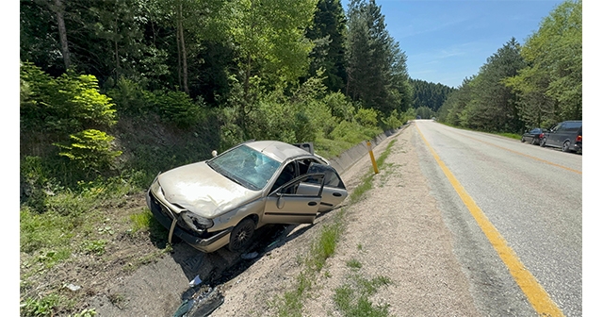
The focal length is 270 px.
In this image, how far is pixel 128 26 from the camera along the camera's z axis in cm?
951

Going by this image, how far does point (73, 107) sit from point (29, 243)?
3569 millimetres

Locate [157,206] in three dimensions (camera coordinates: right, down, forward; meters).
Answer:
(-2.48, 0.82, 4.57)

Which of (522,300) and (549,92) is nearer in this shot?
(522,300)

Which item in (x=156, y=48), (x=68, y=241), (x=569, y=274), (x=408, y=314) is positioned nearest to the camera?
(x=408, y=314)

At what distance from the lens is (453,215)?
4430 millimetres

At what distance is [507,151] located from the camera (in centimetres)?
1318

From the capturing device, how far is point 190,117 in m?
9.27

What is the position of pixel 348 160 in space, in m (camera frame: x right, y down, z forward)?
(2.75, 0.14, 15.66)

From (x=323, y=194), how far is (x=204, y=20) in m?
8.70

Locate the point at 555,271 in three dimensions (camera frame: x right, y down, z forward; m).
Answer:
(2.75, 1.22, 2.88)

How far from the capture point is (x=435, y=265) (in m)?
3.01

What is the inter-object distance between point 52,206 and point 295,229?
180 inches

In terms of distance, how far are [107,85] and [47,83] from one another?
2.76 m

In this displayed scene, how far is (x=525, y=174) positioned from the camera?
296 inches

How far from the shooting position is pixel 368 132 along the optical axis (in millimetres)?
25359

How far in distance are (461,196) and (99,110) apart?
27.8ft

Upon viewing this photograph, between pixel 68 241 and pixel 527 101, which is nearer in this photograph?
pixel 68 241

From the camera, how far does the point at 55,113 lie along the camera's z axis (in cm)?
608

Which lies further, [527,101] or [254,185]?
[527,101]

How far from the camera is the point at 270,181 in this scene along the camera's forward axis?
499 cm

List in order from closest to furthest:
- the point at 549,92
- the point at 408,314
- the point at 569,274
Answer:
1. the point at 408,314
2. the point at 569,274
3. the point at 549,92

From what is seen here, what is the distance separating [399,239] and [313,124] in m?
12.2
